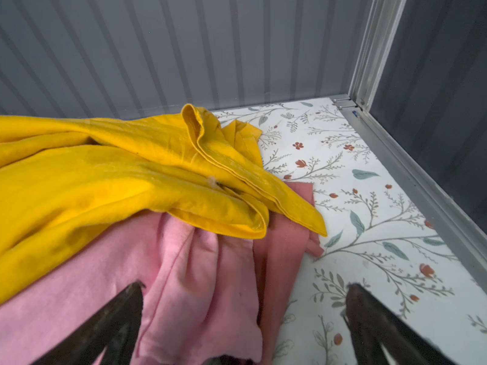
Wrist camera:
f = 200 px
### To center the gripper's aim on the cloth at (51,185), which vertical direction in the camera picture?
up

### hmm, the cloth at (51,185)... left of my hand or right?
left

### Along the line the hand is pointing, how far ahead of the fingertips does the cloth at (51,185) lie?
1.3 inches

